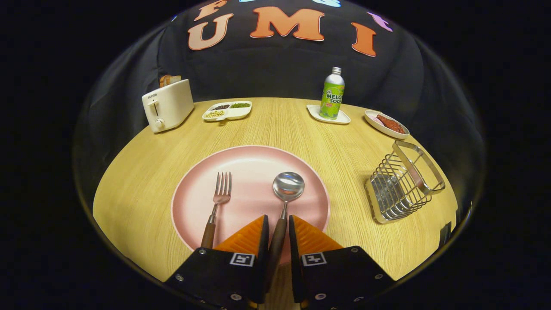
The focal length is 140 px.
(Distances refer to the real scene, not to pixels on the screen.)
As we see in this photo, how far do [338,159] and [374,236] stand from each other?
18.3 cm

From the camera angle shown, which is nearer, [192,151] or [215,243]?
[215,243]

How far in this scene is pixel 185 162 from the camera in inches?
9.41

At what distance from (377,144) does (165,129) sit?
0.638 m

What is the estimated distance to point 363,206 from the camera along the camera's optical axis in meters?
0.180

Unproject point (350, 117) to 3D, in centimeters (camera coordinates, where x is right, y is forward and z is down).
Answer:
(26.4, 45.3, -18.5)

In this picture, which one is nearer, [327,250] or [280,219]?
[327,250]

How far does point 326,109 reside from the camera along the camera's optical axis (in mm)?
387

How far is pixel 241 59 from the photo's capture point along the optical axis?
1.634 ft

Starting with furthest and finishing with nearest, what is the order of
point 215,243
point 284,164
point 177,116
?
point 177,116 → point 284,164 → point 215,243

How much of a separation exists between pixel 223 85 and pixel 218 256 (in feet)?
2.651

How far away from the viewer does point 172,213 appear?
0.124 metres

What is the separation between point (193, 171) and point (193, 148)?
4.71 inches

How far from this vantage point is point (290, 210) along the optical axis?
0.173 m

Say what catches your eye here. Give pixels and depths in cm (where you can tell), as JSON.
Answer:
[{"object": "fork", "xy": [217, 202], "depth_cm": 16.9}, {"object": "pink plate", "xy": [254, 162], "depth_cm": 23.5}, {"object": "spoon", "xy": [285, 196], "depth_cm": 18.1}, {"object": "wire cutlery holder", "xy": [403, 183]}]

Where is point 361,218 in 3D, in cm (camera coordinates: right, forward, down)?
(12.1, 16.4, 9.7)

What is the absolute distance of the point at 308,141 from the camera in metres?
0.311

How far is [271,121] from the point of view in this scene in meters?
0.382
